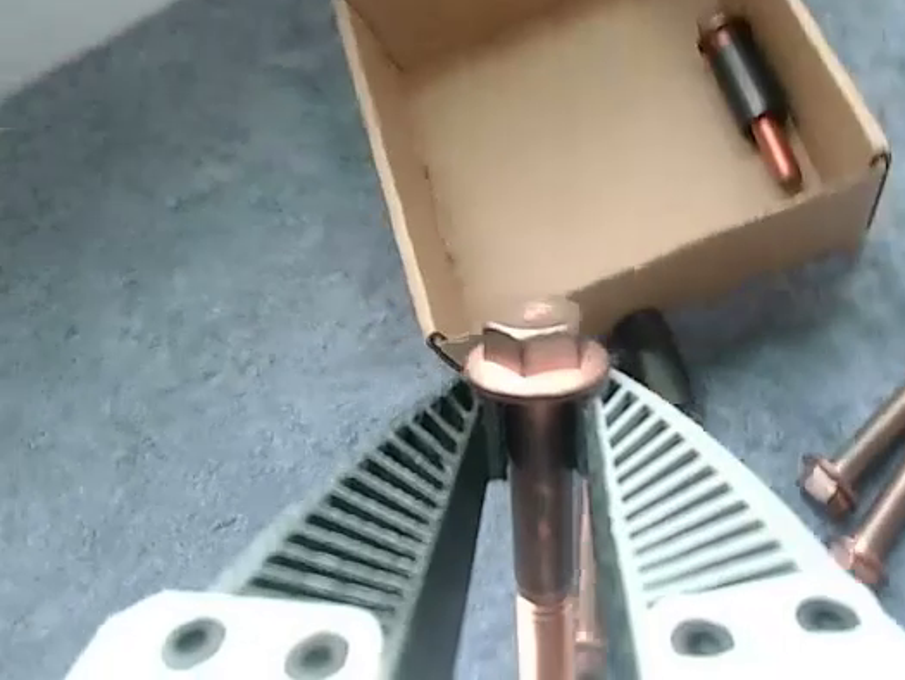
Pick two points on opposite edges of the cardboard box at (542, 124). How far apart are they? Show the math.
Actual size ≈ 15.1 cm
Edge pixels: (381, 180), (818, 29)
Size in pixels = √((818 - 381)² + (180 - 29)²) = 462 px
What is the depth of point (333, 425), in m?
0.29
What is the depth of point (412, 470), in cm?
10.3
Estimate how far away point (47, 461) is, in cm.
31.4
